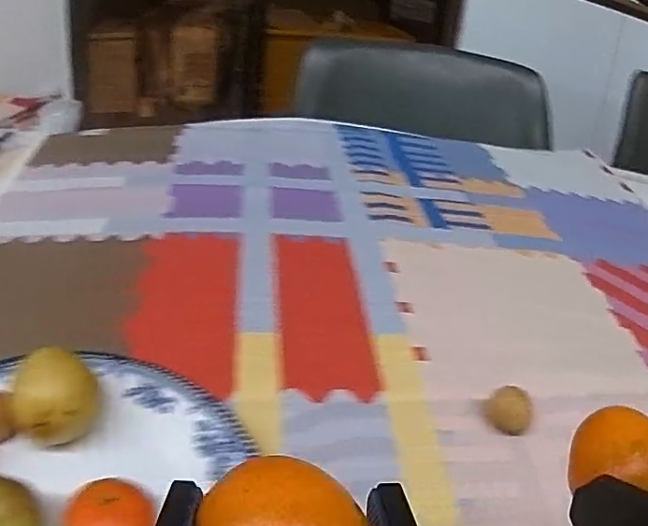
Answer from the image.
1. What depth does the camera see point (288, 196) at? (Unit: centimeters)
about 52.3 cm
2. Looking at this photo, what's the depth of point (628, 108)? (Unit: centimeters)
about 90.0 cm
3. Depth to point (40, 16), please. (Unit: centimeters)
about 133.0 cm
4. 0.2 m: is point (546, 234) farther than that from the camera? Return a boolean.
true
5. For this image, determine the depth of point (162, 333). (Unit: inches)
about 13.7 in
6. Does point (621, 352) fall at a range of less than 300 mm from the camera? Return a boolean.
false
